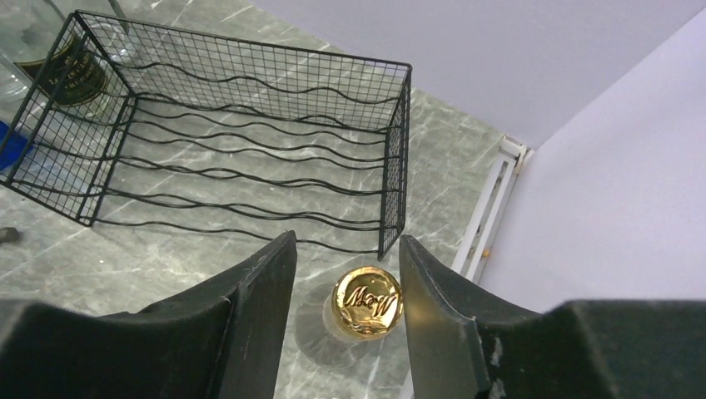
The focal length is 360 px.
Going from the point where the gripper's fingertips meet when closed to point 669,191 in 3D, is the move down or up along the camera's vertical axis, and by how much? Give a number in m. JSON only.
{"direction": "up", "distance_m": 0.023}

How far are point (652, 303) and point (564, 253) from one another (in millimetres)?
368

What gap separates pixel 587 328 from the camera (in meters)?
0.032

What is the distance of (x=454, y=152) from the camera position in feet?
1.835

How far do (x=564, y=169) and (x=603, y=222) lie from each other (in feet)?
0.483

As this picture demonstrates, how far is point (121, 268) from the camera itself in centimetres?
43.0

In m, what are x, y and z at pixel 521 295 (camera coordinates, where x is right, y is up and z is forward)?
(0.175, -0.105, 0.388)

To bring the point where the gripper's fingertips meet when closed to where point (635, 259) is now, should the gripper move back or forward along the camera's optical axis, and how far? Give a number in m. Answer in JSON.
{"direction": "forward", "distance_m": 0.114}

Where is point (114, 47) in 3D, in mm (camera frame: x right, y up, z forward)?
(-371, 227, 541)

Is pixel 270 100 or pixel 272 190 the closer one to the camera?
pixel 272 190

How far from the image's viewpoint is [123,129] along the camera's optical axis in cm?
49.5

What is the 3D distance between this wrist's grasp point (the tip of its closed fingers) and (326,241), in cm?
33.3

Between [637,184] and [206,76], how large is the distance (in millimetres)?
555

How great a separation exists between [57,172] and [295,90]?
335mm

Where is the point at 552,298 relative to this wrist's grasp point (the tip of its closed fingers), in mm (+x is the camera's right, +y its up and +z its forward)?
(185, -75, 185)

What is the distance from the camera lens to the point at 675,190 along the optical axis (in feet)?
0.860

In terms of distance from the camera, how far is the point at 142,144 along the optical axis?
49.0cm

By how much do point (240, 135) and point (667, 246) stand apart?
0.480 m

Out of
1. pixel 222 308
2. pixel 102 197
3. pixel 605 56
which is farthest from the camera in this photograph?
pixel 102 197

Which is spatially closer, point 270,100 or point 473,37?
point 473,37

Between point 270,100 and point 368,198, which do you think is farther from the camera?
point 270,100

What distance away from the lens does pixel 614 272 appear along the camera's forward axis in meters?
0.277

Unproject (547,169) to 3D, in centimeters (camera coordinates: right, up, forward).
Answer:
(26.2, 3.9, 50.2)

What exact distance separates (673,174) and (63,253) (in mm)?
618

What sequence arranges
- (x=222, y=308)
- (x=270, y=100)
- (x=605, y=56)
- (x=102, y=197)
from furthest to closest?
(x=270, y=100)
(x=102, y=197)
(x=605, y=56)
(x=222, y=308)

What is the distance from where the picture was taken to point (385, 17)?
51.9cm

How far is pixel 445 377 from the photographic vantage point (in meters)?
0.066
